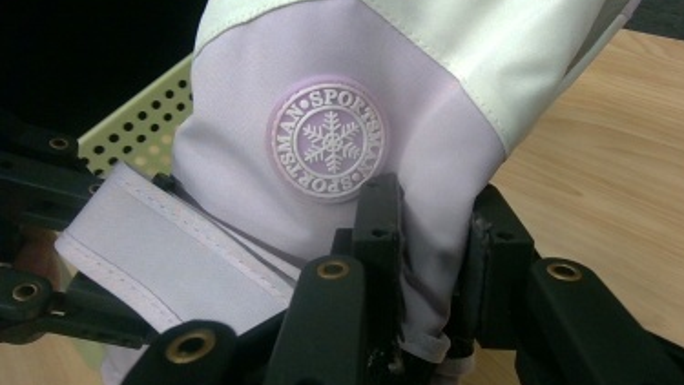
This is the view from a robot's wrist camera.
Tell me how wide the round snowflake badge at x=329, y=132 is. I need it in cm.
2.6 cm

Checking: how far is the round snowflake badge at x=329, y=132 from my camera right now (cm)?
9.0 cm

